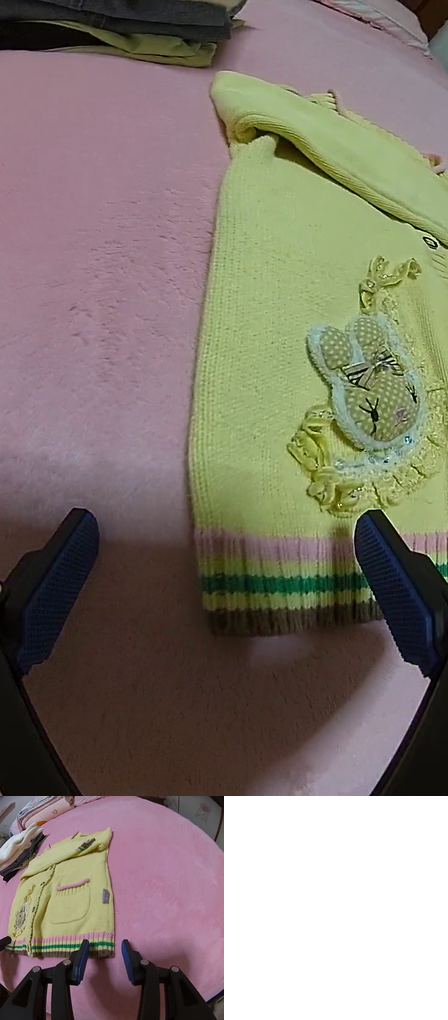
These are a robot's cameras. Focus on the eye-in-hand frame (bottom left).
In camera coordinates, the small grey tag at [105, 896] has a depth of 6.2 inches.
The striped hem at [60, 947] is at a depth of 5.3 inches.
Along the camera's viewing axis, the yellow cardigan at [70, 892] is 7.0 inches out.
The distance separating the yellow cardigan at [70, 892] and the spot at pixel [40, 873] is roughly 6.4 inches.
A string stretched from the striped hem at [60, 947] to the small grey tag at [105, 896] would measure 4.1 inches.
